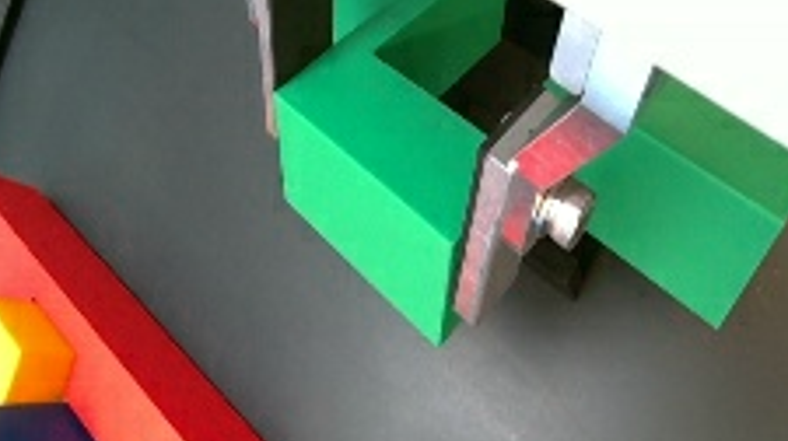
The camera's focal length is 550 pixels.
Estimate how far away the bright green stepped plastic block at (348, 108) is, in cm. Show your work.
Real span ≈ 5.7 cm
Endpoints: (277, 97), (478, 129)
Span in the image = √((478 - 277)² + (129 - 97)²) = 204 px
Depth = focal length · real span / span in the image = 550 · 5.7 / 204 = 15.4 cm
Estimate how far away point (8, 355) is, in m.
0.238
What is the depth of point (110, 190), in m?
0.333
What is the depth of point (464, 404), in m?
0.234
